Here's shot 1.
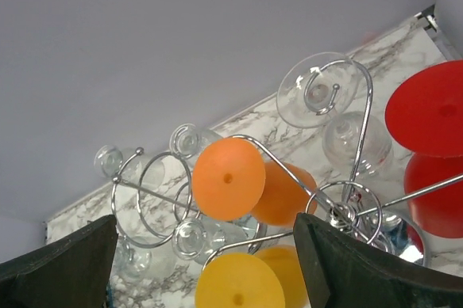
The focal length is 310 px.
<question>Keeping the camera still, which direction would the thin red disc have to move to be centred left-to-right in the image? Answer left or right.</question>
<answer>left</answer>
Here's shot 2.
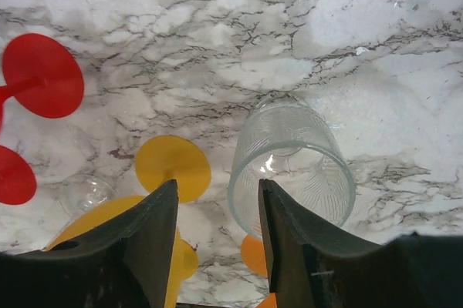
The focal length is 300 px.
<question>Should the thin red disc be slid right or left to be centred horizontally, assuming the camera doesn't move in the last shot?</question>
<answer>right</answer>
